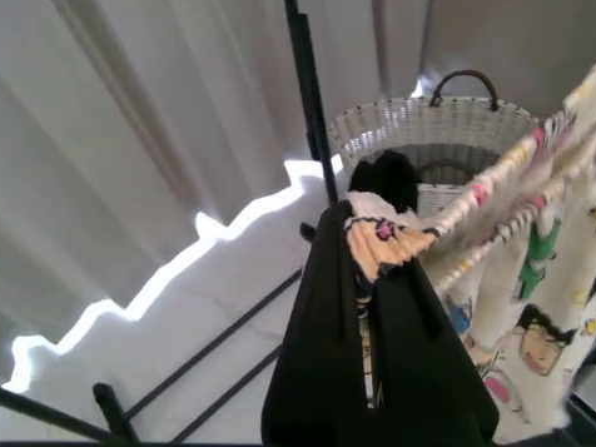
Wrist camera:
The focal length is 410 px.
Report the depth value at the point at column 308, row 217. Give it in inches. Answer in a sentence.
Along the camera's viewing axis, the point at column 308, row 217 is 52.5 inches out.
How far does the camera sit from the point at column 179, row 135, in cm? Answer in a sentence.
The point at column 179, row 135 sits 112.8 centimetres from the camera.
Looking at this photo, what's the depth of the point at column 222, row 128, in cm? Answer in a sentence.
The point at column 222, row 128 sits 119.6 centimetres from the camera.
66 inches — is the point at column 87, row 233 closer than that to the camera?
Yes.
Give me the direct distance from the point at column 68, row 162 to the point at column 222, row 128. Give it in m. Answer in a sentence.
The vector from the point at column 68, row 162 to the point at column 222, row 128 has a length of 0.407 metres.
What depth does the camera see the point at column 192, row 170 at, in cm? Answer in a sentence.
The point at column 192, row 170 sits 121.5 centimetres from the camera.
